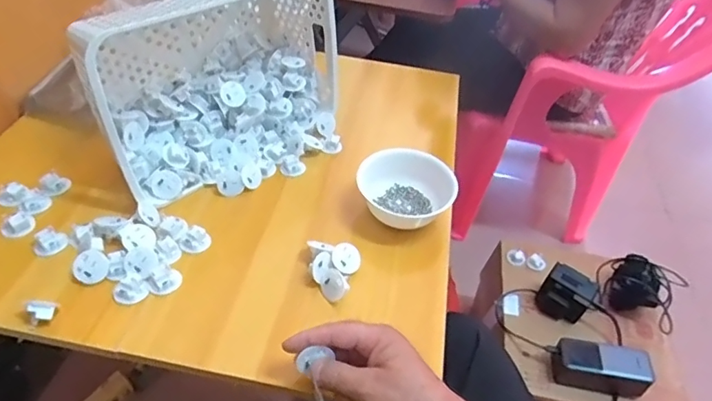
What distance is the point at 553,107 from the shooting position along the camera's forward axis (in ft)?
3.335

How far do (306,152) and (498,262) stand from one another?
0.459 m

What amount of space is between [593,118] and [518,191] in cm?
36.8

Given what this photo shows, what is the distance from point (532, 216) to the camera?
144.4 centimetres

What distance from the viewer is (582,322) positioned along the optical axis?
2.762 ft

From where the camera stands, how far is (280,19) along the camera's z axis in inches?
27.60

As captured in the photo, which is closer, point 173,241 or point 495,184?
point 173,241

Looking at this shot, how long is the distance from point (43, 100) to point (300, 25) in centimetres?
36.2

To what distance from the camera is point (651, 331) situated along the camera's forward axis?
0.842m

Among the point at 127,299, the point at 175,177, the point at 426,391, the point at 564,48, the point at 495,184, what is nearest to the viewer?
the point at 426,391

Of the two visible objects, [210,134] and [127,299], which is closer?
[127,299]

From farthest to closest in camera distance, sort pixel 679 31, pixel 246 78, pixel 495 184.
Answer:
1. pixel 495 184
2. pixel 679 31
3. pixel 246 78

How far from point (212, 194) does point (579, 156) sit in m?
0.824

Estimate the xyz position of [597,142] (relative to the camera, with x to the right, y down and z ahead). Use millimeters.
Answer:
(517, -125, 1083)

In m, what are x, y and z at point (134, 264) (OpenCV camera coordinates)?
(-0.225, 0.065, 0.514)

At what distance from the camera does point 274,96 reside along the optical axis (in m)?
0.671

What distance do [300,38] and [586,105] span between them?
2.185ft

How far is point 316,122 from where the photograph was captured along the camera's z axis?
2.310ft

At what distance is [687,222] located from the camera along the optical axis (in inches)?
57.90

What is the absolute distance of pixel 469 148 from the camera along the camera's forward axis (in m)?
1.112

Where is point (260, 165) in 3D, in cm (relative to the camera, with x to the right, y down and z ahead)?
(-12.0, -4.5, 63.8)

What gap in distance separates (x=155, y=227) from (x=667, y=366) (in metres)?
0.780

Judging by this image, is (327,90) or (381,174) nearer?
(381,174)
